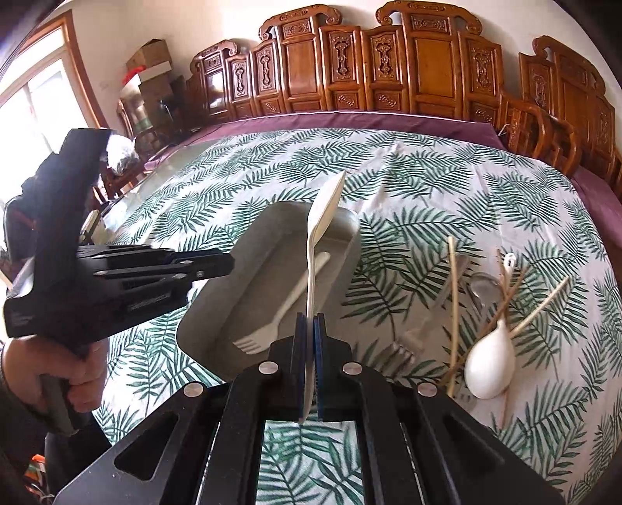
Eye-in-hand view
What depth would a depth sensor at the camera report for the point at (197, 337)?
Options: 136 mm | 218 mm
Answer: 218 mm
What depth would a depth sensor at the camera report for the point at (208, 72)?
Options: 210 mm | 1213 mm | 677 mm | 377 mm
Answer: 1213 mm
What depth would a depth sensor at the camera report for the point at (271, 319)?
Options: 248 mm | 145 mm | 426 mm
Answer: 248 mm
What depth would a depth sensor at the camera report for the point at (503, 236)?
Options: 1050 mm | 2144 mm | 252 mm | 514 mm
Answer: 252 mm
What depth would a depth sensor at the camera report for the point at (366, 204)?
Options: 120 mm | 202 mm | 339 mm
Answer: 339 mm
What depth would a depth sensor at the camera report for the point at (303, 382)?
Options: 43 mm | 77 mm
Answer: 77 mm
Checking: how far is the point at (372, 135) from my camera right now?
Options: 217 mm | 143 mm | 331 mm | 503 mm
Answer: 503 mm
